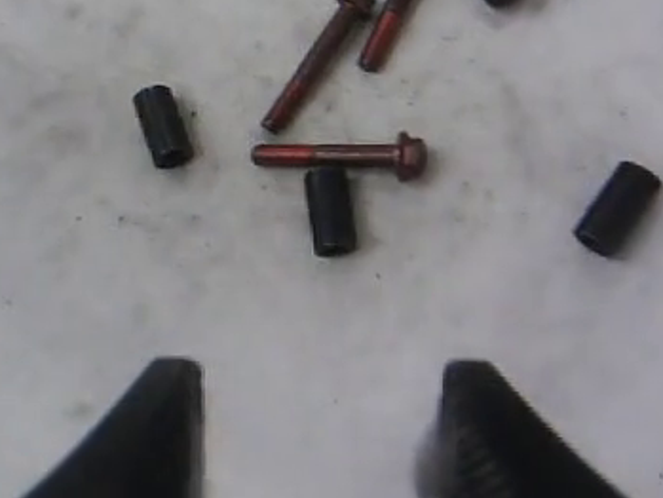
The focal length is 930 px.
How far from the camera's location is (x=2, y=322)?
1.331 ft

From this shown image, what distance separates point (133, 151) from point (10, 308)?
86 mm

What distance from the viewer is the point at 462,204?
37.4 centimetres

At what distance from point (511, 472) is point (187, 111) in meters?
0.341

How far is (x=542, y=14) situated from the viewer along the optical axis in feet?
1.265

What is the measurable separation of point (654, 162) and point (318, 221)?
13.3 cm

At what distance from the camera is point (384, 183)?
383 millimetres

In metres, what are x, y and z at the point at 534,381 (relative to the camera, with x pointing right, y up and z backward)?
(0.075, -0.049, -0.351)

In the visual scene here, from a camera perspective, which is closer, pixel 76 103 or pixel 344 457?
pixel 344 457

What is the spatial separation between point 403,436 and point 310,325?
5.6 cm

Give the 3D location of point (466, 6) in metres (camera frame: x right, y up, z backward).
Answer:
(0.058, 0.104, -0.394)

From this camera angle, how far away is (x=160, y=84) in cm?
40.3

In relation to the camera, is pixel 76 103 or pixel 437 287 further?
pixel 76 103

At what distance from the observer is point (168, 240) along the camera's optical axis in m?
0.398

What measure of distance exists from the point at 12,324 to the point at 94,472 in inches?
13.23

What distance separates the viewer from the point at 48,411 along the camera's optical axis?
391mm

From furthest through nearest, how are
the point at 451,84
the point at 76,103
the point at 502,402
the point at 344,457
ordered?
the point at 76,103 > the point at 451,84 > the point at 344,457 > the point at 502,402

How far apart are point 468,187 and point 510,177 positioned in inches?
0.67

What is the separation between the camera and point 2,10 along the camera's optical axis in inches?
17.59

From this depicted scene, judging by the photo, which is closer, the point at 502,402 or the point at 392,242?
the point at 502,402

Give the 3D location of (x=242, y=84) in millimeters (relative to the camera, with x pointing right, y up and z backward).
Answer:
(-40, 73, -408)

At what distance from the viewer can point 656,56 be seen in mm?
371

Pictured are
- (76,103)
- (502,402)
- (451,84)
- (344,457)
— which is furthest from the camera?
(76,103)
